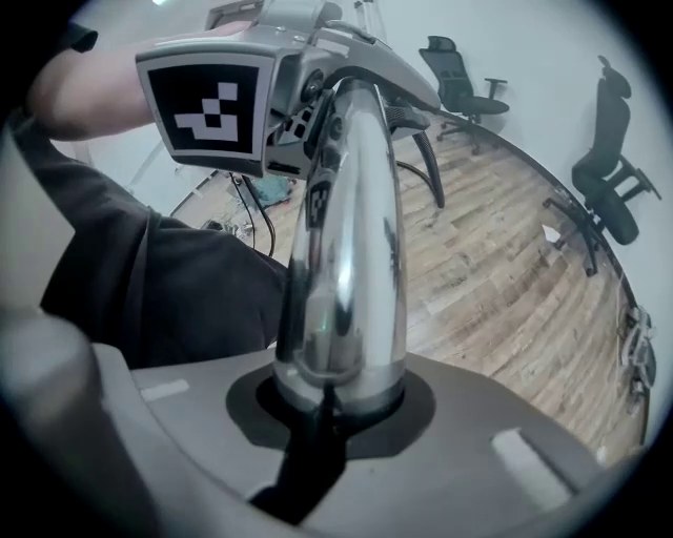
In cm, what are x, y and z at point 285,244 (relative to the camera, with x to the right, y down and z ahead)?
(-36.6, -13.6, 115.1)

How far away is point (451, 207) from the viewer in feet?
2.866

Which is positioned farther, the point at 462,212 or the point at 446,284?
the point at 462,212

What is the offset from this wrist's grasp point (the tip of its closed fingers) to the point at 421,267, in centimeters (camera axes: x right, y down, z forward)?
(46.3, -2.8, 67.7)

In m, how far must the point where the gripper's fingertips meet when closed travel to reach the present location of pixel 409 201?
1.125

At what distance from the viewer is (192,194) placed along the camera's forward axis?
2.700m

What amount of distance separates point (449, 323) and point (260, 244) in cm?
137.8

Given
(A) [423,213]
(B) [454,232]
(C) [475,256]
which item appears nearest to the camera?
(C) [475,256]

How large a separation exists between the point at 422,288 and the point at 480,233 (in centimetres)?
51.7

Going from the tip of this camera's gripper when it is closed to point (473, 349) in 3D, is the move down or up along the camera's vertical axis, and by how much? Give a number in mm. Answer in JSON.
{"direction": "down", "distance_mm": 341}

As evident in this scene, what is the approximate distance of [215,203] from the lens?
193.9 cm

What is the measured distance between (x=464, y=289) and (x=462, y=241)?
28.8cm

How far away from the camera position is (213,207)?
6.174ft

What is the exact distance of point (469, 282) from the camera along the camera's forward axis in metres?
0.667

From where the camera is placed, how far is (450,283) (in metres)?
0.700

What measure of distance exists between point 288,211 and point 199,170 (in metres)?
3.356

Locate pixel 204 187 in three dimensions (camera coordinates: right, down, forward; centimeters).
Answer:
(-268.1, -154.7, 256.4)

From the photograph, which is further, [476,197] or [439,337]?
[476,197]

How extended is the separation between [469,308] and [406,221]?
0.606 m

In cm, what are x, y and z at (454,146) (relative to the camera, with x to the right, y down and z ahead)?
(116.7, -113.2, 112.8)

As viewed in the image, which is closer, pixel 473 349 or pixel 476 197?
pixel 473 349

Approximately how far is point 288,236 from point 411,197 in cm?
93.8

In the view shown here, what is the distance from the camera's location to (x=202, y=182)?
9.247 ft

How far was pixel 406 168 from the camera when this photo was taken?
114.1 cm

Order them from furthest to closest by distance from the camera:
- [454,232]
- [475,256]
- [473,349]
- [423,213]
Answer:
[423,213] → [454,232] → [475,256] → [473,349]

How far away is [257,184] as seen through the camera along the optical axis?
1229 mm
